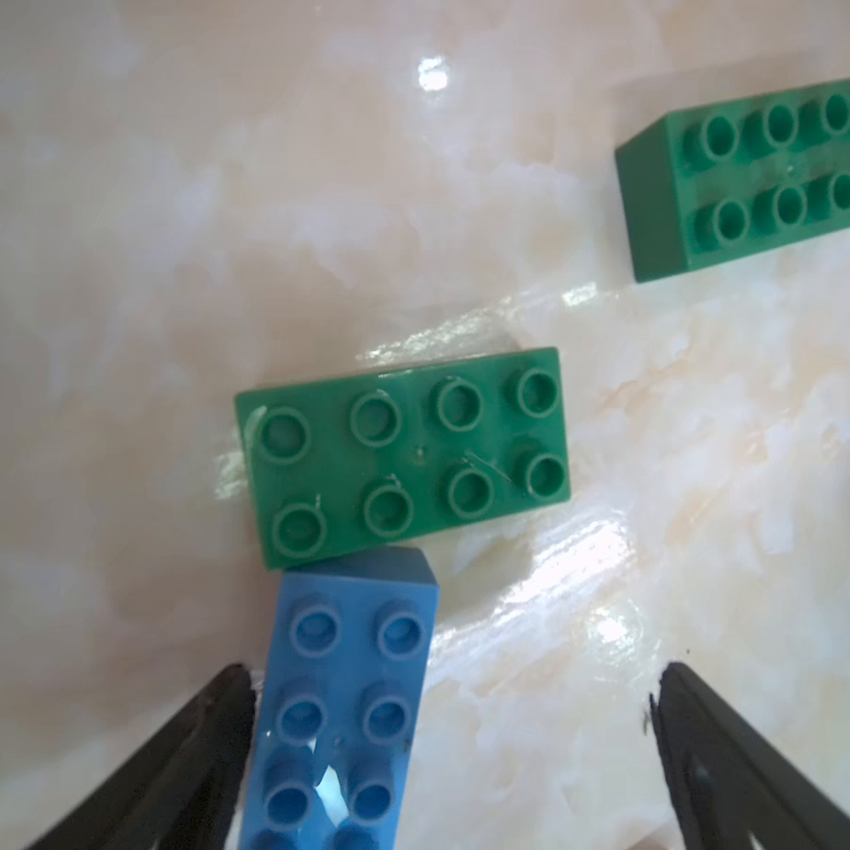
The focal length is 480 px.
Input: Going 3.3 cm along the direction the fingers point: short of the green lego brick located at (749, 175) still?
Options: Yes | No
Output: Yes
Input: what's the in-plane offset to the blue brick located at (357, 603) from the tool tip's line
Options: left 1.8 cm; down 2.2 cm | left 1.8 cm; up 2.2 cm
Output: left 1.8 cm; up 2.2 cm
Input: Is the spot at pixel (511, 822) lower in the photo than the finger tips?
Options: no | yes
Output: yes
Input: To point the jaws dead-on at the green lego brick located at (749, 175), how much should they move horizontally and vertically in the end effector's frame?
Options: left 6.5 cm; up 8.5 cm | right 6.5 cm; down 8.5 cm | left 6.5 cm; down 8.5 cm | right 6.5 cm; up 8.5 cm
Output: right 6.5 cm; up 8.5 cm
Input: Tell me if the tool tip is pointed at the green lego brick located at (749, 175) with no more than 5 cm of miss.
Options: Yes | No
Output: No
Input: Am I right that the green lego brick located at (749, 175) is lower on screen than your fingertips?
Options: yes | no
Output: no
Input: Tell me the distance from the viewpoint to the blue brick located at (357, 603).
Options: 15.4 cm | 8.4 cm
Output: 8.4 cm
